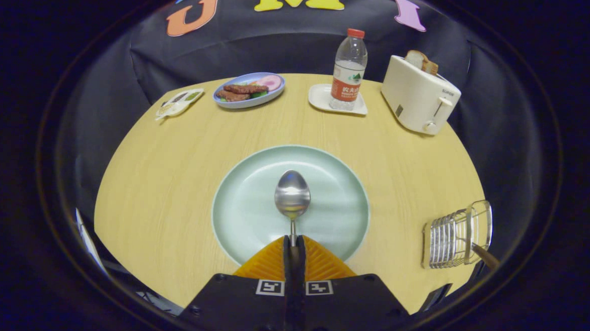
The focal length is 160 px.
Operator: camera distance: the table @ (162, 174) less than the white toaster @ (419, 94)? Answer in JSON.
Robot: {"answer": false}
Operator: The pale green plate @ (243, 184) vs the small white tray @ (322, 100): is the first one farther from the camera? Answer in JSON.
Robot: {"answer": false}
Operator: In the actual world, the small white tray @ (322, 100) is how far from the pale green plate @ (243, 184)? In millimeters, please. No need to be exact. Answer in JSON.
Robot: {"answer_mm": 307}
Operator: For the log: distance between the table @ (162, 174) and the white toaster @ (419, 94)? In millimeters, please. No need to be exact. Answer in JSON.
Robot: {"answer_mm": 566}
Operator: I'd like to know how much farther the spot at (265, 207) is than the spot at (272, 281) from where the camera is. In millimeters, please. No need to be exact. Answer in JSON.
Robot: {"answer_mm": 149}
Operator: Which is further off, the spot at (254, 111) or the spot at (419, 212)? Answer in JSON.
Robot: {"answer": "spot at (254, 111)"}
